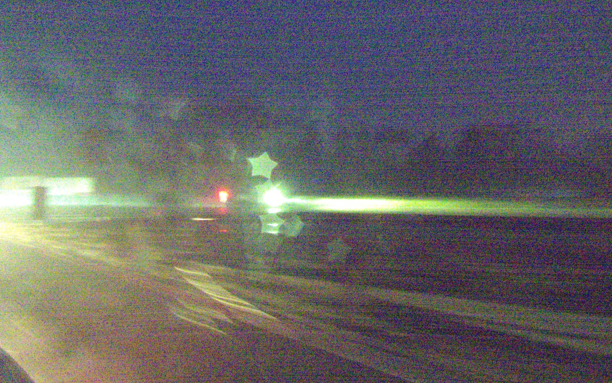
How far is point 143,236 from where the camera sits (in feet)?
35.6

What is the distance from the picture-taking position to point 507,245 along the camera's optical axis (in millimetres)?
9006

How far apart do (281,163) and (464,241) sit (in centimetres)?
6486

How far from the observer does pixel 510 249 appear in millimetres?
8525

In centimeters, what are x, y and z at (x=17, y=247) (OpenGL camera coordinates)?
(-743, -140, -890)

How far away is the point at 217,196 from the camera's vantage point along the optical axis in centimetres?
2833

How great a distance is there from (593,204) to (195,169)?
63199 millimetres

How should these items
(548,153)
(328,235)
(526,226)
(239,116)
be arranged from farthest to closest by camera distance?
(239,116), (548,153), (328,235), (526,226)

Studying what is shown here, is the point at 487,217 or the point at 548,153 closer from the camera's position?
the point at 487,217

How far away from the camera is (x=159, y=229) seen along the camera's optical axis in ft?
41.4

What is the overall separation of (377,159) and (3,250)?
2855 inches

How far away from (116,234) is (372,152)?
229 ft

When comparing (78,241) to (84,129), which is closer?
(78,241)

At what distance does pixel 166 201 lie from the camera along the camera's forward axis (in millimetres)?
34167

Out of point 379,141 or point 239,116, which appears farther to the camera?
point 379,141

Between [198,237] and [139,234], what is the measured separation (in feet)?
7.64

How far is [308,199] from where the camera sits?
99.2 feet

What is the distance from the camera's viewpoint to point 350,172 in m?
63.1

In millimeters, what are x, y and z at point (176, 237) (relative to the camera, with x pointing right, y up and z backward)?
(-3903, -1334, -10613)

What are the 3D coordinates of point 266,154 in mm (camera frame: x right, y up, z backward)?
(-7952, 7138, -70428)

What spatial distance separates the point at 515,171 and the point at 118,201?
50782 millimetres

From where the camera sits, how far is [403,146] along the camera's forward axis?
77.5m

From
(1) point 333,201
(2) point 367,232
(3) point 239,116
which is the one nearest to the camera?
(2) point 367,232
